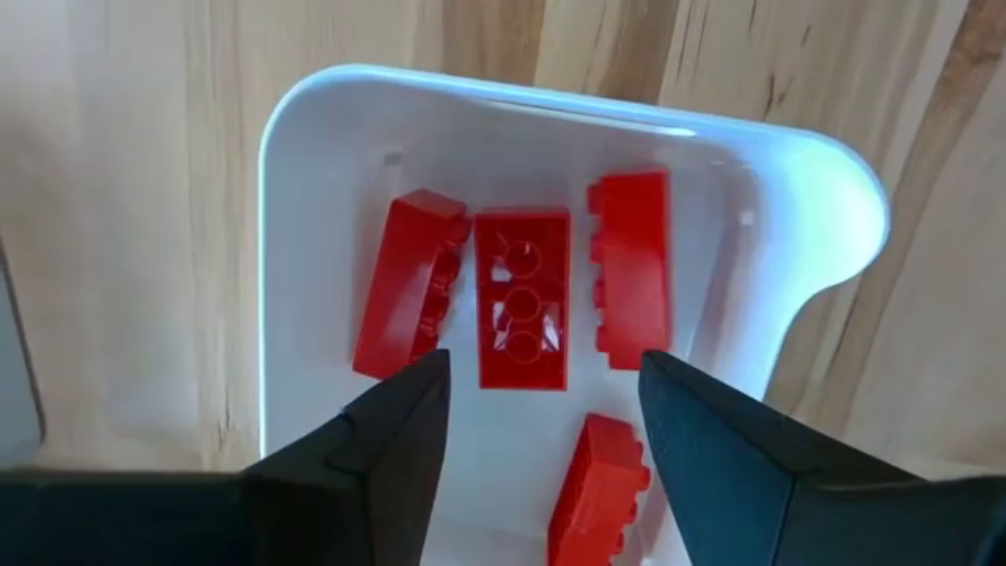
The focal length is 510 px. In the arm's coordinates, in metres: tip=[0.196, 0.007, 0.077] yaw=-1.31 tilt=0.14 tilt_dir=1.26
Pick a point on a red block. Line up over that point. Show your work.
Red block: pixel (428, 225)
Spot straight below the gripper: (560, 289)
Gap right in the image ≈ -0.043 m
Gap up in the image ≈ 0.023 m
Image right, in the arm's axes = (cos(yaw), sin(yaw)) = (cos(-1.31), sin(-1.31)) = (0.258, -0.966)
Image up, in the arm's axes = (-sin(yaw), cos(yaw)) = (0.966, 0.258)
Move = gap right × image right + gap up × image up = -0.043 × (0.258, -0.966) + 0.023 × (0.966, 0.258) = (0.011, 0.047) m
Goal = tip + move = (0.196, 0.007) + (0.011, 0.047) = (0.207, 0.054) m
Length of the move = √(0.011² + 0.047²) = 0.048 m
Lined up already (within 0.02 m)? 0.048 ≥ 0.02, so no
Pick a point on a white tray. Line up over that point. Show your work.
White tray: pixel (428, 132)
Spot straight below the gripper: (560, 289)
Gap right in the image ≈ -0.050 m
Gap up in the image ≈ 0.053 m
Image right, in the arm's axes = (cos(yaw), sin(yaw)) = (cos(-1.31), sin(-1.31)) = (0.258, -0.966)
Image up, in the arm's axes = (-sin(yaw), cos(yaw)) = (0.966, 0.258)
Move = gap right × image right + gap up × image up = -0.050 × (0.258, -0.966) + 0.053 × (0.966, 0.258) = (0.038, 0.062) m
Goal = tip + move = (0.196, 0.007) + (0.038, 0.062) = (0.234, 0.069) m
Length of the move = √(0.038² + 0.062²) = 0.073 m
Lined up already (within 0.02 m)? 0.073 ≥ 0.02, so no
